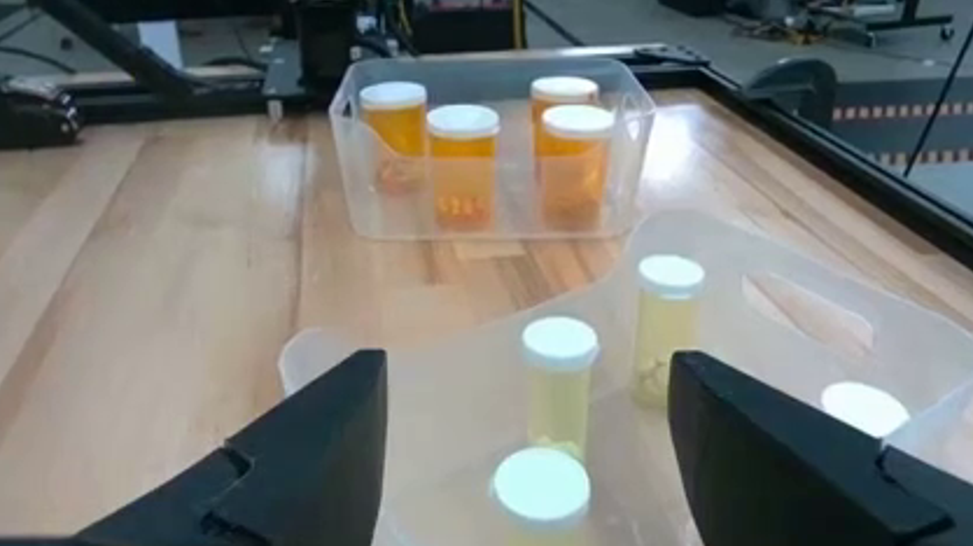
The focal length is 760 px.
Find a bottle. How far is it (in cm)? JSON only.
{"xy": [670, 276], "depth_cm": 31.7}
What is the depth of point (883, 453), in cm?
7.4
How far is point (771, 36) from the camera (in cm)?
455.6
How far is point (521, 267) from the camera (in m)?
0.461
